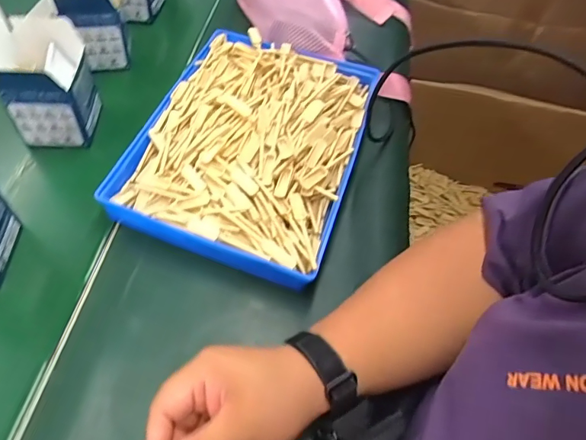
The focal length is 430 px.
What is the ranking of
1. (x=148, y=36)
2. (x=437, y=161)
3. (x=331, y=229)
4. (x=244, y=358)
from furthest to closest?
(x=437, y=161), (x=148, y=36), (x=331, y=229), (x=244, y=358)

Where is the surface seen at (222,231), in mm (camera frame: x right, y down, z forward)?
(-71, 10, 410)

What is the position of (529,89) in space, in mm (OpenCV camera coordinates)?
(538, -308, 1069)

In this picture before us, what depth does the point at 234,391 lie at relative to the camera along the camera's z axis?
0.296m

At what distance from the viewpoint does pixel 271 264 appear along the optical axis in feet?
1.302

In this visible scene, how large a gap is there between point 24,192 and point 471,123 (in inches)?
34.97

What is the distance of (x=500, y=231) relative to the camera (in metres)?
0.357

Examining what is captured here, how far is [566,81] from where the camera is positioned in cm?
102.9

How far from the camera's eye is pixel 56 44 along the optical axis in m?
0.450

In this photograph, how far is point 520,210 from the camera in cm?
35.9

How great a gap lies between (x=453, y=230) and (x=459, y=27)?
79.5cm

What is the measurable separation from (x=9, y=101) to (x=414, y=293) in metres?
0.448

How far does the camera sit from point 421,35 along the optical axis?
40.89 inches

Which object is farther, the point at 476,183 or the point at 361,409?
the point at 476,183

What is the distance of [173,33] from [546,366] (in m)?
0.756

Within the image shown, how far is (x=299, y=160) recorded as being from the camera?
0.468m

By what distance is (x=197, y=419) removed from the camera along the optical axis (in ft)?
1.024

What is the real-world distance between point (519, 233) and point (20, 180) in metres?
0.500

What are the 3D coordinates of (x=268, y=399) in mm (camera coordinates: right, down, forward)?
(-19, 121, 301)

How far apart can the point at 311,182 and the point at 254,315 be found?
142 millimetres

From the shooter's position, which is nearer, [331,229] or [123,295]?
[123,295]

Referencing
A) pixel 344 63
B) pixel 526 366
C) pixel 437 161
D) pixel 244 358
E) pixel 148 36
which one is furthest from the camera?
pixel 437 161

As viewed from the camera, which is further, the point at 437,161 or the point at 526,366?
the point at 437,161
